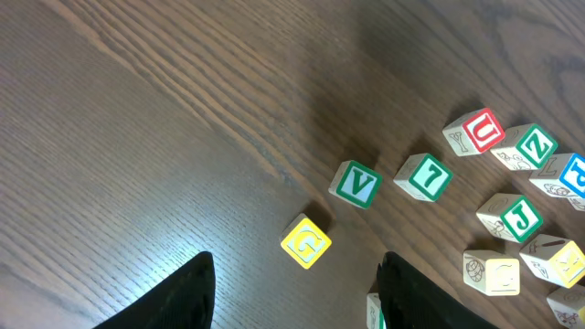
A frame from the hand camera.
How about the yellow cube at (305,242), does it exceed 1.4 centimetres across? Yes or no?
Yes.
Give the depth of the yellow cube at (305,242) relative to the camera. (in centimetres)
23.2 centimetres.
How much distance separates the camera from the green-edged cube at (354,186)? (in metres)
0.237 metres.
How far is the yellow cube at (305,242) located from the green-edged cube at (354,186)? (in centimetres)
5.8 centimetres.
